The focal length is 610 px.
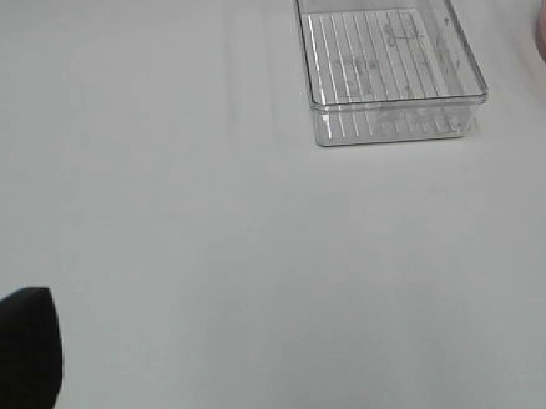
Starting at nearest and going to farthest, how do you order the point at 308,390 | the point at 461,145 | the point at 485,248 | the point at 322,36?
the point at 308,390 → the point at 485,248 → the point at 461,145 → the point at 322,36

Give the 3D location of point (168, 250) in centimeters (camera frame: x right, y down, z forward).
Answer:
(-7.1, 3.1, 42.8)

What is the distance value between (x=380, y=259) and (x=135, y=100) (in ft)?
0.81

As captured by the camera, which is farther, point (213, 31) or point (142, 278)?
point (213, 31)

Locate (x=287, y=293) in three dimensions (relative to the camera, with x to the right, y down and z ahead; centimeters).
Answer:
(1.0, 5.8, 40.5)

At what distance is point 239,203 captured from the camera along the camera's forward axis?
45.0cm

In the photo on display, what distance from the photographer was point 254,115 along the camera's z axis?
1.653ft

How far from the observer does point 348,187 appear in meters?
0.46

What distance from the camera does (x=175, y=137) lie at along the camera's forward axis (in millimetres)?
490

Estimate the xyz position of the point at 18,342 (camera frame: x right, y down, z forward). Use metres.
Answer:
(-0.042, 0.023, 0.108)

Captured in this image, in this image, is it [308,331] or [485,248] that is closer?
[308,331]

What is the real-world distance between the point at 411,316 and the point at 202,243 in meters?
0.15

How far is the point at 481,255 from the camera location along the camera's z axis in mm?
419

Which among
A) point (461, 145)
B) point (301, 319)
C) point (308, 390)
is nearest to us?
point (308, 390)

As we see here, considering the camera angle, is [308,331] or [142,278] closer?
[308,331]

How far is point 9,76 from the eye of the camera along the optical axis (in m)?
0.54

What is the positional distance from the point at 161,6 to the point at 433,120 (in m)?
0.29

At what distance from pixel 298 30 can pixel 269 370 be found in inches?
12.66

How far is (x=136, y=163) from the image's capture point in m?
0.47

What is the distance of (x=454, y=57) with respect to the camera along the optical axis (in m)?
0.50

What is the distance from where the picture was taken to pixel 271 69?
53.8 cm

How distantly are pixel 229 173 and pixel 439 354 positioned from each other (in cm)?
19.8

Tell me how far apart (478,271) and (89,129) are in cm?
31.5
